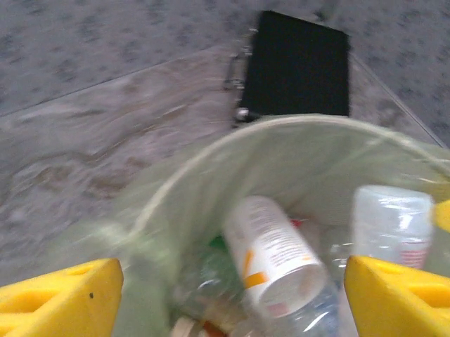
Q1. Rotating the picture 90 degrees counterclockwise, which would sit farther right, the frosted cream-labelled bottle at (282, 273) or the white bottle at (391, 221)?
A1. the frosted cream-labelled bottle

Q2. Is this statement true or false: the white bottle at (391, 221) is not to the right of the frosted cream-labelled bottle at (282, 273)?
A2. false

Q3. Cropping steadily from the right border, which object starts losing pixels first: the white bottle at (391, 221) or the frosted cream-labelled bottle at (282, 273)?
A3. the white bottle

